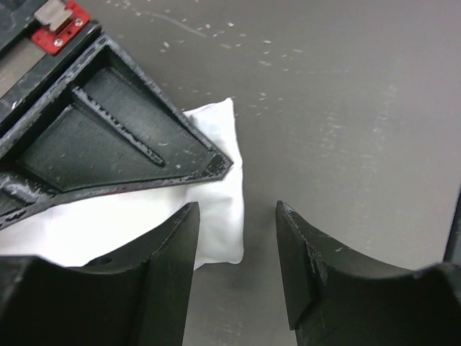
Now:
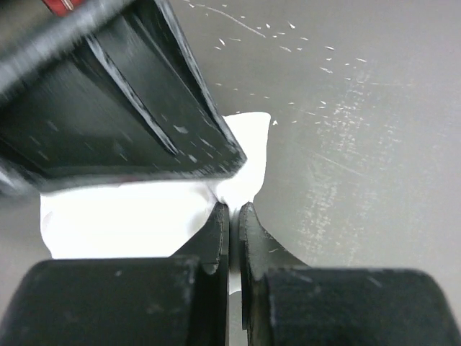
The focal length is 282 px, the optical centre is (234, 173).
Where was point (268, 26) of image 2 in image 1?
[208, 26]
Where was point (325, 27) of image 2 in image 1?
[262, 23]
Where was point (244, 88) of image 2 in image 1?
[188, 86]
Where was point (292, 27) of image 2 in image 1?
[231, 25]
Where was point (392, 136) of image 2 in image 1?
[332, 122]
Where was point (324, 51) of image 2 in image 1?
[262, 45]
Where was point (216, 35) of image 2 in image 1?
[161, 39]
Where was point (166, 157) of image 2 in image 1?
moved
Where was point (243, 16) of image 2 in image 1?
[185, 19]
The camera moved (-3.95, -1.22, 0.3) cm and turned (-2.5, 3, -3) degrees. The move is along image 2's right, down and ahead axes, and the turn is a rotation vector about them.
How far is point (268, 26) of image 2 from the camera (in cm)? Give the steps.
In image 1: (208, 26)
Lens distortion: small
With the camera's turn undone = (208, 26) rotated by (2.5, -3, 3) degrees = (201, 7)
Disparity in x = 201 − 268 = -67 px
Pixels from centre = 201 − 234 = -33 px
Depth = (focal length × move right − pixels from centre × move ahead) ÷ disparity = (282 × (-3.95) − (-33) × 0.3) ÷ (-67) = (-1113.9 − (-9.9)) ÷ (-67) = -1104 ÷ (-67) = 16.5 cm
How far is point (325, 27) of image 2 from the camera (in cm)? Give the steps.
In image 1: (262, 23)
Lens distortion: small
With the camera's turn undone = (262, 23) rotated by (2.5, -3, 3) degrees = (256, 9)
Disparity in x = 256 − 325 = -69 px
Pixels from centre = 256 − 234 = 22 px
Depth = (focal length × move right − pixels from centre × move ahead) ÷ disparity = (282 × (-3.95) − 22 × 0.3) ÷ (-69) = (-1113.9 − 6.6) ÷ (-69) = -1120.5 ÷ (-69) = 16.2 cm
